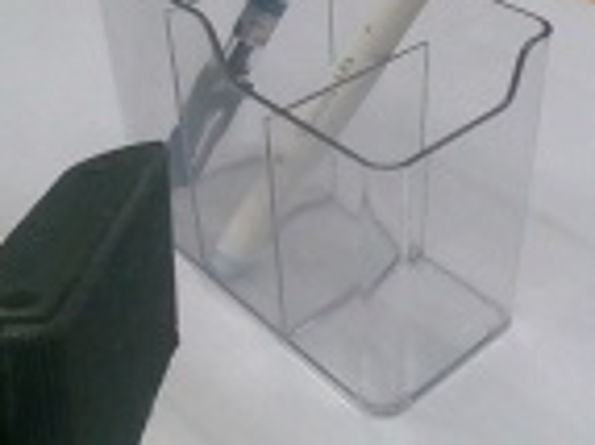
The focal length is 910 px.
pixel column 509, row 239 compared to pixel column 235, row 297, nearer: Pixel column 509, row 239.
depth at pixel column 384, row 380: 24.8 cm.
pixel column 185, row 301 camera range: 29.5 cm.
